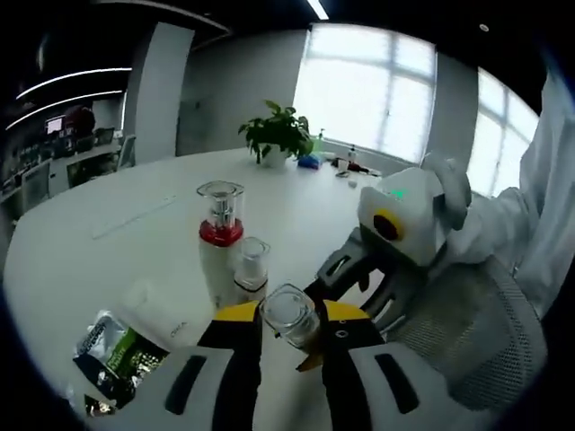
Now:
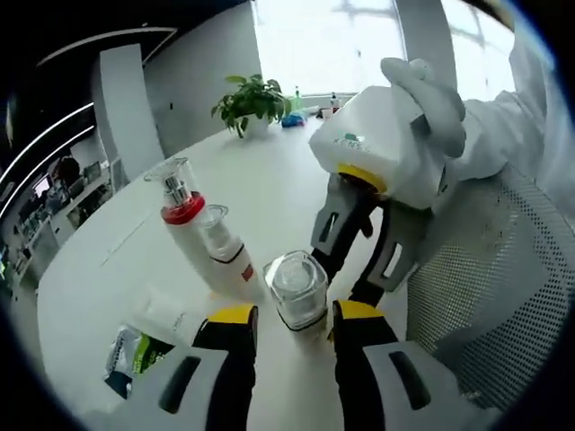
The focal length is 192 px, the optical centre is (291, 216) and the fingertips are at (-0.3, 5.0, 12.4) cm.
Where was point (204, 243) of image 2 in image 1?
[234, 269]
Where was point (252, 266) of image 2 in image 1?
[265, 298]
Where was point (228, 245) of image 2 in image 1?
[258, 278]
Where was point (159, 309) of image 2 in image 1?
[154, 309]
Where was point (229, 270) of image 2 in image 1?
[249, 298]
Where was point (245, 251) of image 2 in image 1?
[266, 285]
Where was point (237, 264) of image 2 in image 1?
[258, 295]
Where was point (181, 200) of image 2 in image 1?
[223, 223]
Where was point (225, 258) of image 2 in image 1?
[250, 287]
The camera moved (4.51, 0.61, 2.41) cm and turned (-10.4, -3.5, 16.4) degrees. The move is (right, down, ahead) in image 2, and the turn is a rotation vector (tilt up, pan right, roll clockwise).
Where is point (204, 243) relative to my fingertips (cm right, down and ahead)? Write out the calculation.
In image 1: (234, 269)
Lens distortion: too large to triangulate
Depth by eye ≈ 16.3 cm
Right of the camera ≈ -8.1 cm
Down from the camera ≈ 2.5 cm
From the fingertips = (right, down, depth) − fingertips = (-8.1, 2.5, 16.3) − (-0.3, 5.0, 12.4) = (-7.8, -2.5, 3.9) cm
Between the fingers? no
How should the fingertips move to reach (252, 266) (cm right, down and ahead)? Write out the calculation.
In image 1: (265, 298)
Lens distortion: small
Without the rotation = (265, 298) rotated by (10.4, 3.5, -16.4) degrees = (296, 262)
Shift in x = 296 − 252 = 44 px
Pixels from centre = 296 − 291 = 5 px
Depth = (focal length × move right − pixels from centre × move ahead) ÷ shift = (192 × 4.51 − 5 × 2.41) ÷ 44 = (865.92 − 12.05) ÷ 44 = 853.87 ÷ 44 = 19.4 cm
Right of the camera ≈ -4.2 cm
Down from the camera ≈ 5.2 cm
From the fingertips = (right, down, depth) − fingertips = (-4.2, 5.2, 19.4) − (-0.3, 5.0, 12.4) = (-3.9, 0.2, 7.0) cm
Between the fingers? no
